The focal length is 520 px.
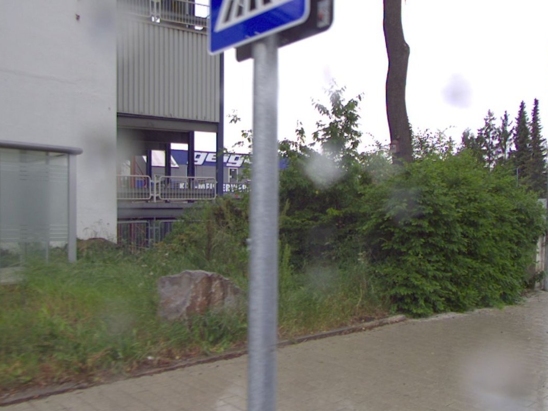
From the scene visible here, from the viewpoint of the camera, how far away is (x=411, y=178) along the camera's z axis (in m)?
8.47

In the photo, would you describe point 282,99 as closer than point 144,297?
Yes

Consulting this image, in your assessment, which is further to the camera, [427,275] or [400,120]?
[400,120]

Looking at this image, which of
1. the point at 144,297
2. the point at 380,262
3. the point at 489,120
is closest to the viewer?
the point at 144,297

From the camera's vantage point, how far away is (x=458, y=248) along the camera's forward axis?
29.1ft

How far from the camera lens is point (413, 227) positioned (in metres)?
8.16

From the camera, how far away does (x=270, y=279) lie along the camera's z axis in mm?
7093

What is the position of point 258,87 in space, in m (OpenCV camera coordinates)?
(-0.08, -0.58, 2.71)

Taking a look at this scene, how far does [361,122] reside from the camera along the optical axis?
33.1 ft

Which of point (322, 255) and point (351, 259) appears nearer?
point (351, 259)

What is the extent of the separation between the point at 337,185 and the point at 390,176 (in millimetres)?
996

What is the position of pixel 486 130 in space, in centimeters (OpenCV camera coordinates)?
(2696, -918, 6933)

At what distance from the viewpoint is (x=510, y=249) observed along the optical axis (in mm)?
10134

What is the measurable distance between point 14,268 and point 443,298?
6.74m

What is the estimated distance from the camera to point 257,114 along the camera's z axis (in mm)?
2712

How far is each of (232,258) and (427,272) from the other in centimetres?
321

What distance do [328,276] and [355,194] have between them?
3.07 m

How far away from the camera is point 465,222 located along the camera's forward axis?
8873 millimetres

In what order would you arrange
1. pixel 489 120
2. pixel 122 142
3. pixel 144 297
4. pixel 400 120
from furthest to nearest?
pixel 489 120, pixel 122 142, pixel 400 120, pixel 144 297

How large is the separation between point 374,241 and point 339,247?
106 centimetres

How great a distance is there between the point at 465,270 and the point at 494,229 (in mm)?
799

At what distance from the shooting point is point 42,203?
346 inches

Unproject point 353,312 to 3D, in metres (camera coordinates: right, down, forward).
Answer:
(1.13, 1.47, 7.49)
